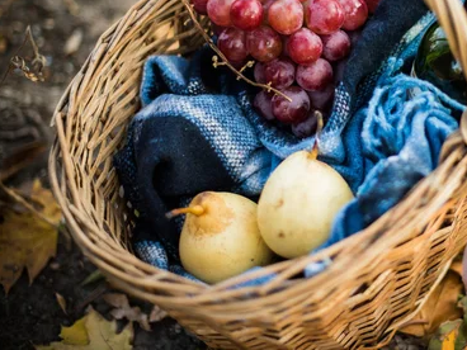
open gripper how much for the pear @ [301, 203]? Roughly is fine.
My estimate is 6 cm.

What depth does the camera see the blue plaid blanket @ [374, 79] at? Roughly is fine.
It's 80 cm away.

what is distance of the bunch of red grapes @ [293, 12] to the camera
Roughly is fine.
Its depth is about 76 cm.

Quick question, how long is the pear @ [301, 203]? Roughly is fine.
11 cm or so.

